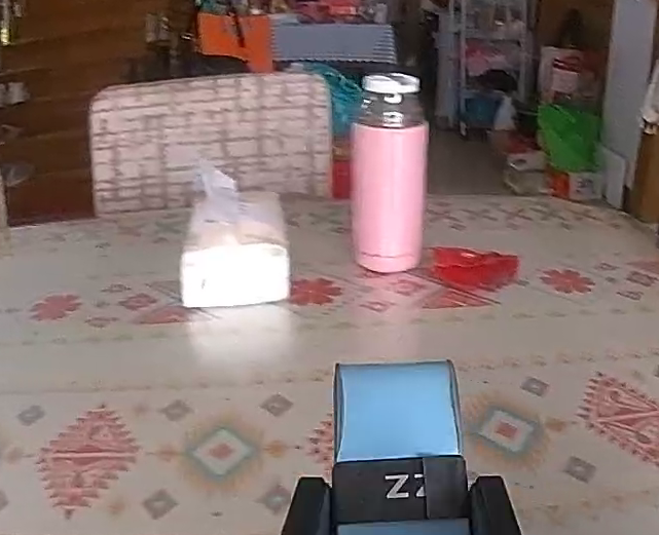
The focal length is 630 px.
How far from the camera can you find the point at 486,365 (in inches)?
18.37

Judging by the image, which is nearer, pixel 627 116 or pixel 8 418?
pixel 8 418

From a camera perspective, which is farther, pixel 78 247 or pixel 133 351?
pixel 78 247

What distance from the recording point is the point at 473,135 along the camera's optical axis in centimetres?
404.0

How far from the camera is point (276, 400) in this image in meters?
0.435

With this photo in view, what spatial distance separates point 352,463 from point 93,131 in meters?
1.040

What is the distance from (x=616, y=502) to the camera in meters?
0.330

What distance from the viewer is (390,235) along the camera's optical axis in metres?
0.590

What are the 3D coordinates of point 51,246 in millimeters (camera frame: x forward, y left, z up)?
(704, 332, 30)

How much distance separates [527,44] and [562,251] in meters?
3.677

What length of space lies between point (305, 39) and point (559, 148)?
1385 mm

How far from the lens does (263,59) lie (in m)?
2.823

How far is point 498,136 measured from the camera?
11.962 ft

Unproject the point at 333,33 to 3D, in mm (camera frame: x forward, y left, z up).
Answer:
(2928, 0, 1140)

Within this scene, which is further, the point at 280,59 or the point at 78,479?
the point at 280,59

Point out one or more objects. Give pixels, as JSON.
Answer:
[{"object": "black band", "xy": [379, 490]}]

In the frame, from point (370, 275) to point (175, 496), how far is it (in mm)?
317

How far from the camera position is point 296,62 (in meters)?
2.871
